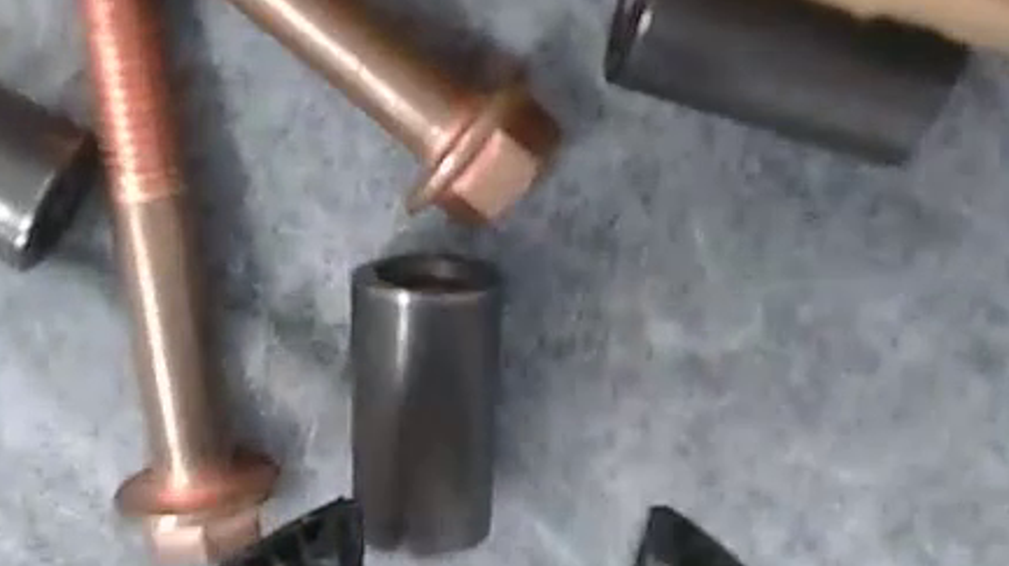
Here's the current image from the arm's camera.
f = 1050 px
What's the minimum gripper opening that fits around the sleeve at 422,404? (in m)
The sleeve at 422,404 measures 0.017 m across.
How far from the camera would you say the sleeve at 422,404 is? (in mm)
The distance between the lens and the sleeve at 422,404 is 123 mm.
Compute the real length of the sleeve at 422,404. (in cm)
From one end to the other, the sleeve at 422,404 is roughly 3.7 cm.
